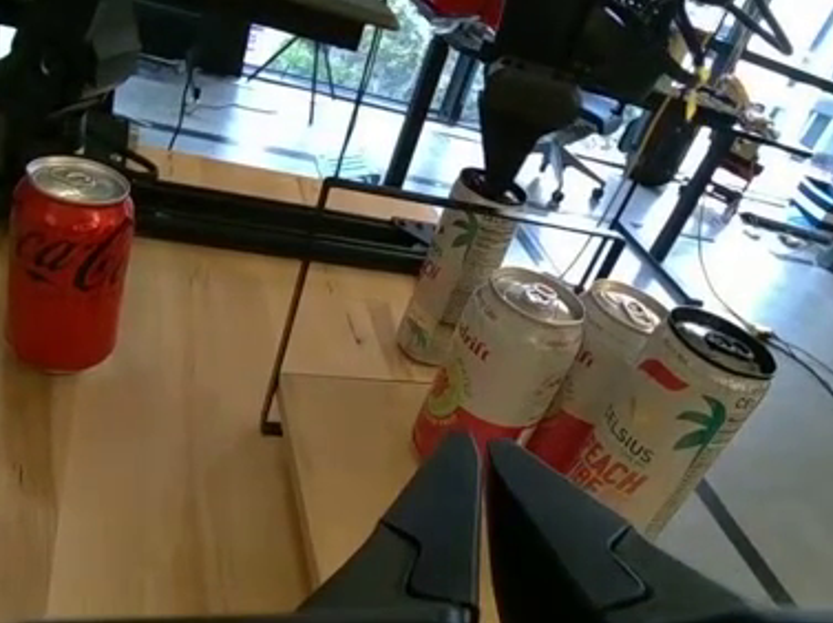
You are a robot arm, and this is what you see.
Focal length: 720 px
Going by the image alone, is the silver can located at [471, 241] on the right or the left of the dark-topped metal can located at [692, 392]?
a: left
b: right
a
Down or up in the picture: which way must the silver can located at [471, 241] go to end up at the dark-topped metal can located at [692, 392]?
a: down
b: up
a
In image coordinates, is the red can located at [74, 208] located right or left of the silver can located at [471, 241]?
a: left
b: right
a
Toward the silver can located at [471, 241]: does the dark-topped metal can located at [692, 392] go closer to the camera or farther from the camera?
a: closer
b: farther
b
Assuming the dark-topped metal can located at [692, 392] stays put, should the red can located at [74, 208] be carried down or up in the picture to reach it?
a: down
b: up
a
